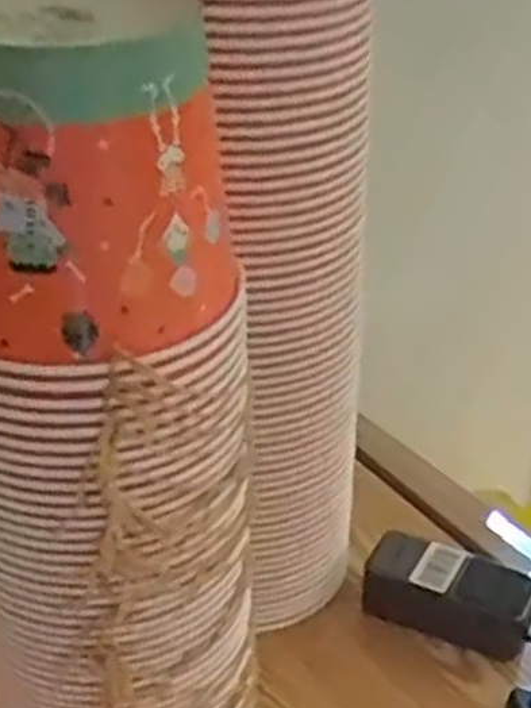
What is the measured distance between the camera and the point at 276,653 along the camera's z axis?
779 millimetres

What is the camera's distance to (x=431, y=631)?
785mm

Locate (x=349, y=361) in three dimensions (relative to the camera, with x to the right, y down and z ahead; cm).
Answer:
(5.8, 0.6, 72.7)

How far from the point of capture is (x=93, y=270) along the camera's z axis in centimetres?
46.6

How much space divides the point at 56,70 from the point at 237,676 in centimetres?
38.9

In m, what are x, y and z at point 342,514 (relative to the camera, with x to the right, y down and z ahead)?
(0.060, 0.125, 0.809)

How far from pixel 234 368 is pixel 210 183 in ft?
0.333

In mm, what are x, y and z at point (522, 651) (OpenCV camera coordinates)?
(190, 222, 750)

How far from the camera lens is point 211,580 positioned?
1.923ft

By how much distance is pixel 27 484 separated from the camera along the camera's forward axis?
53.1cm

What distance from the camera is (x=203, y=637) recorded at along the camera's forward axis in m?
0.601

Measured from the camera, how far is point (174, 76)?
45.6 cm

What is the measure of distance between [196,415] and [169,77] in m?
0.154

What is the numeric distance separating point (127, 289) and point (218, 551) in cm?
17.2

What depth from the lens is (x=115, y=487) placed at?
51.0cm

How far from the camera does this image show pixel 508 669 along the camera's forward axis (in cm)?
75.1
